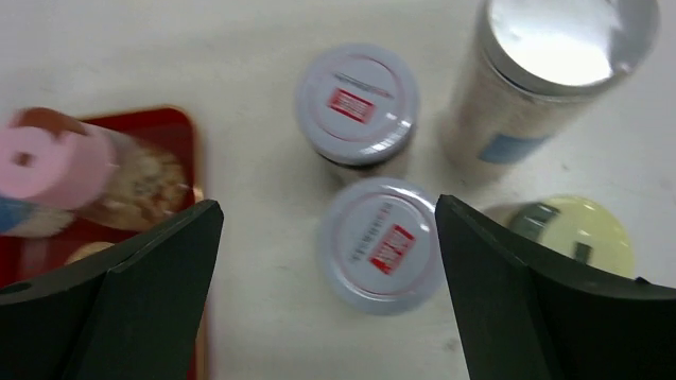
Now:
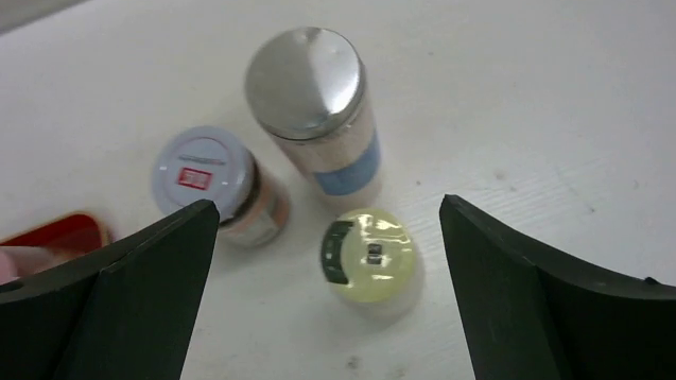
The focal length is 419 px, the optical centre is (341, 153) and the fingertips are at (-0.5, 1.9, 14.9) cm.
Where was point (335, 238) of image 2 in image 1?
[529, 221]
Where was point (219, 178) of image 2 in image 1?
[382, 113]
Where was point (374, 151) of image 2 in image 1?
[561, 129]
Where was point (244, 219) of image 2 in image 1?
[388, 163]
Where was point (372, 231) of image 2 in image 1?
[591, 228]
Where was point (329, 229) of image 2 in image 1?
[521, 209]
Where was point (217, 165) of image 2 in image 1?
[382, 96]
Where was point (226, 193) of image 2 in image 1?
[390, 134]
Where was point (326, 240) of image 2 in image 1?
[514, 220]
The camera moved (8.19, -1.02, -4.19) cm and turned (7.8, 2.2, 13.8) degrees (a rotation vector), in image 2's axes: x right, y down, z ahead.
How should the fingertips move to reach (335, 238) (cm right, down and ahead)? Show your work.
Match in image 1: (529, 221)
Lens distortion: small
Without the rotation = (529, 221) rotated by (-7.8, -2.2, -13.8) degrees = (532, 233)
Parallax in x = 532 - 335 = 197 px
Pixels from centre = 532 - 341 = 191 px
Depth = (focal length × move right - pixels from centre × move ahead) / parallax = (419 × 8.19 - 191 × (-4.19)) / 197 = (3431.61 - (-800.29)) / 197 = 4231.9 / 197 = 21.5 cm
Right of the camera = (x - centre x) × depth / focal length = (335 - 341) × 21.5 / 419 = -0.3 cm
Down from the camera = (y - centre y) × depth / focal length = (238 - 153) × 21.5 / 419 = 4.4 cm
Offset = (right, down, depth) - fingertips = (-0.3, 4.4, 21.5) - (-0.5, 1.9, 14.9) = (0.2, 2.5, 6.6) cm
If I closed now, would that point be between the fingertips? no
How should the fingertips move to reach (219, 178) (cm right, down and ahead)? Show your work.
Match in image 1: (382, 113)
Lens distortion: small
Without the rotation = (382, 113) rotated by (-7.8, -2.2, -13.8) degrees = (362, 163)
Parallax in x = 362 - 219 = 143 px
Pixels from centre = 362 - 341 = 21 px
Depth = (focal length × move right - pixels from centre × move ahead) / parallax = (419 × 8.19 - 21 × (-4.19)) / 143 = (3431.61 - (-87.99)) / 143 = 3519.6 / 143 = 24.6 cm
Right of the camera = (x - centre x) × depth / focal length = (219 - 341) × 24.6 / 419 = -7.2 cm
Down from the camera = (y - centre y) × depth / focal length = (178 - 153) × 24.6 / 419 = 1.5 cm
Offset = (right, down, depth) - fingertips = (-7.2, 1.5, 24.6) - (-0.5, 1.9, 14.9) = (-6.7, -0.4, 9.7) cm
If I closed now, would that point be between the fingertips? no
